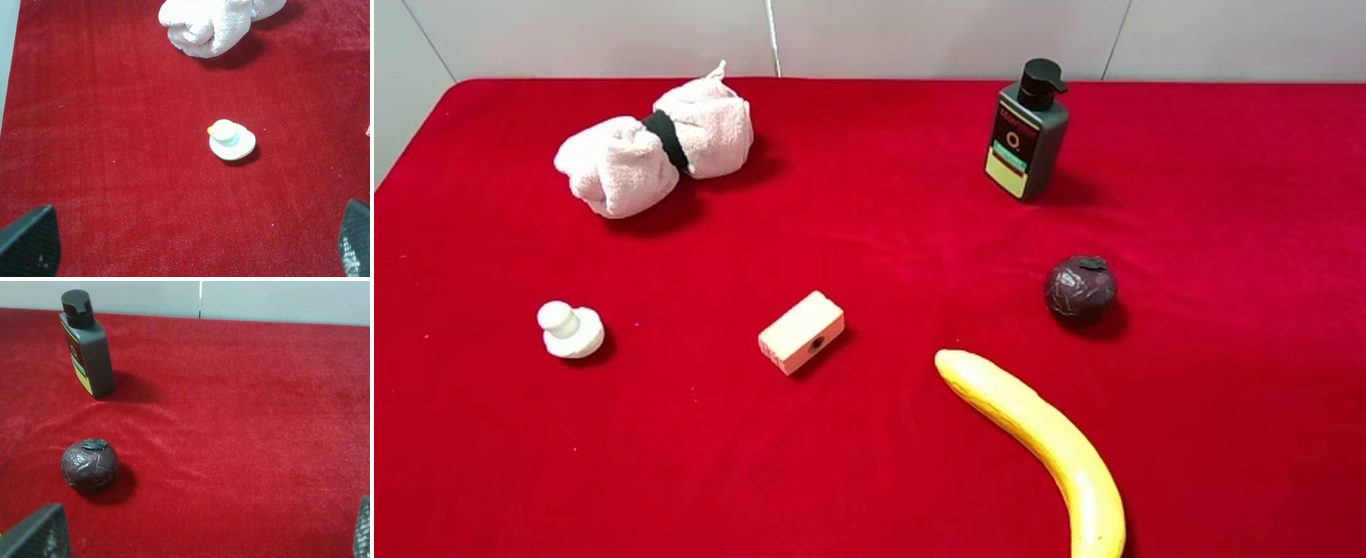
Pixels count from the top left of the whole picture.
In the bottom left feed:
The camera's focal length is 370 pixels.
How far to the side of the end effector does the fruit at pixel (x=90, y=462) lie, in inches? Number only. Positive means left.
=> 4.5
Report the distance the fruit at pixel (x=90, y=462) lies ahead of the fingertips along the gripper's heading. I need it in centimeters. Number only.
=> 24.5
